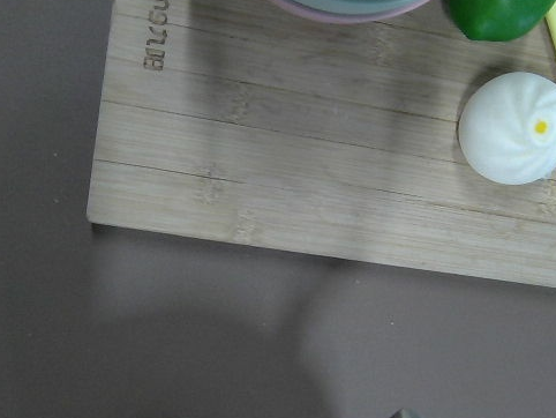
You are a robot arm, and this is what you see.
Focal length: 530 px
(1) Quick one: depth of point 495,90?
Solution: 27.8 centimeters
(2) Estimate the distance between the camera and point 30,60.
Solution: 29.0 centimeters
(3) Any idea how far point 30,60 is from point 542,408?
Solution: 37.2 centimeters
(4) Please report the distance between the lens and point 411,142.
Solution: 29.9 centimeters
(5) State how much farther from the camera point 542,408 is than point 200,54.
Solution: 5.6 centimeters
(6) distance camera point 312,283
Solution: 31.7 centimeters
(7) How far do you reckon point 200,54 is from point 495,90?
Solution: 15.6 centimeters
(8) camera to point 50,62 distance pls
Solution: 29.1 centimeters
